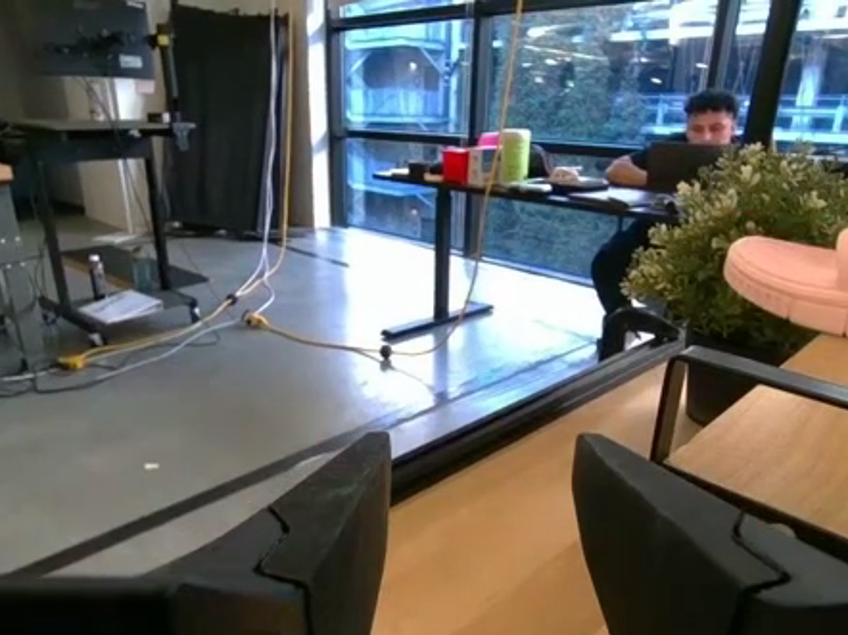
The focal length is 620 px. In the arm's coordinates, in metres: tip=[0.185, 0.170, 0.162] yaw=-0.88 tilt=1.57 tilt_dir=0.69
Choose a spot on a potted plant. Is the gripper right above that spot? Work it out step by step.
Potted plant: pixel (772, 192)
Spot straight below the gripper: below the picture
Offset right in the picture ≈ 0.230 m
Offset up in the picture ≈ 0.349 m
Picture right, in the arm's axes = (cos(yaw), sin(yaw)) = (cos(-0.88), sin(-0.88)) = (0.637, -0.771)
Picture up, in the arm's axes = (-sin(yaw), cos(yaw)) = (0.771, 0.637)
Move = offset right × picture right + offset up × picture up = 0.230 × (0.637, -0.771) + 0.349 × (0.771, 0.637) = (0.416, 0.045) m
Target = tip + move = (0.185, 0.170) + (0.416, 0.045) = (0.601, 0.215) m
Length of the move = √(0.416² + 0.045²) = 0.418 m
Lined up (within 0.02 m)? 0.418 ≥ 0.02, so no
